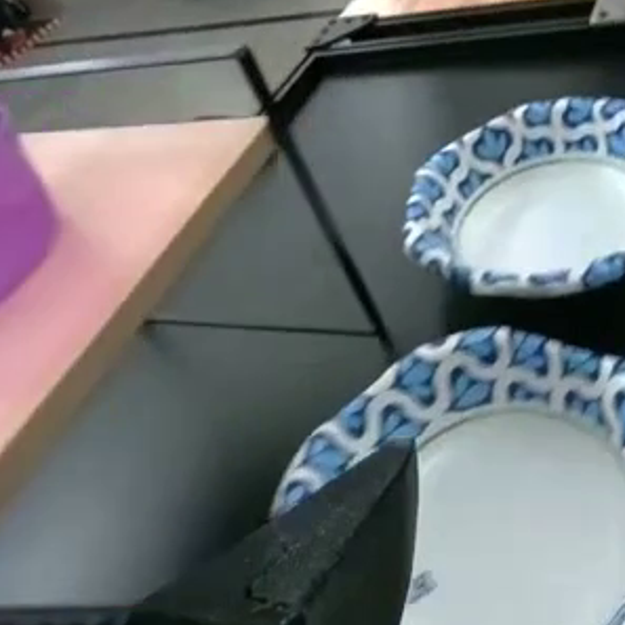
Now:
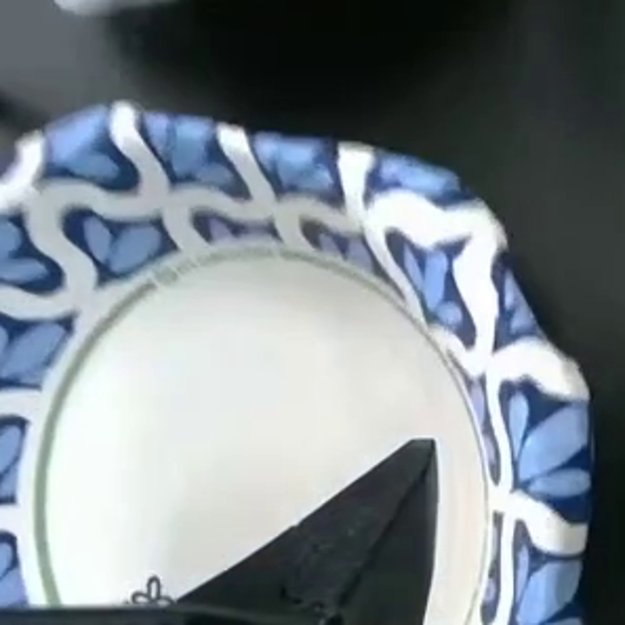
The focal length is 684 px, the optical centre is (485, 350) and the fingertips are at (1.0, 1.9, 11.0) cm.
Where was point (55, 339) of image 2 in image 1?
[414, 433]
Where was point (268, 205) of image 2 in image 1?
[554, 380]
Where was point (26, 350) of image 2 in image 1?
[400, 432]
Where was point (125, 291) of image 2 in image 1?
[455, 419]
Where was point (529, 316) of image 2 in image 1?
out of view
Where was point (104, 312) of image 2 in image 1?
[439, 428]
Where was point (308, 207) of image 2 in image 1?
[576, 382]
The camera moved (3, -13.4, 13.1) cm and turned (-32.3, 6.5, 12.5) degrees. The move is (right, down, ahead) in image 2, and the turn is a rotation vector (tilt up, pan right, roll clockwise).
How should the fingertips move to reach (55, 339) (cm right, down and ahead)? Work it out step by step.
In image 1: (414, 433)
Lens distortion: small
Corrected for the turn = (414, 433) rotated by (32.3, -6.5, -12.5) degrees = (298, 52)
Disparity in y = 52 - 339 = -287 px
Pixels from centre = 52 - 350 = -298 px
Depth = (focal length * move down - pixels from centre * move ahead) / disparity = (684 * (-13.4) - (-298) * 13.1) / (-287) = (-9165.6 - (-3903.8)) / (-287) = -5261.8 / (-287) = 18.3 cm
Right of the camera = (x - centre x) * depth / focal length = (55 - 485) * 18.3 / 684 = -11.5 cm
Down from the camera = (y - centre y) * depth / focal length = (339 - 350) * 18.3 / 684 = -0.3 cm
Offset = (right, down, depth) - fingertips = (-11.5, -0.3, 18.3) - (1.0, 1.9, 11.0) = (-12.5, -2.2, 7.3) cm
Between the fingers? no
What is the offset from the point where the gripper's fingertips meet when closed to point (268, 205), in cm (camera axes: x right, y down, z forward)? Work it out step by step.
In image 1: (554, 380)
Lens distortion: small
Corrected for the turn = (554, 380) rotated by (32.3, -6.5, -12.5) degrees = (437, -47)
Disparity in y = -47 - 205 = -252 px
Pixels from centre = -47 - 350 = -397 px
Depth = (focal length * move down - pixels from centre * move ahead) / disparity = (684 * (-13.4) - (-397) * 13.1) / (-252) = (-9165.6 - (-5200.7)) / (-252) = -3964.9 / (-252) = 15.7 cm
Right of the camera = (x - centre x) * depth / focal length = (268 - 485) * 15.7 / 684 = -5.0 cm
Down from the camera = (y - centre y) * depth / focal length = (205 - 350) * 15.7 / 684 = -3.3 cm
Offset = (right, down, depth) - fingertips = (-5.0, -3.3, 15.7) - (1.0, 1.9, 11.0) = (-6.0, -5.2, 4.7) cm
Between the fingers? no
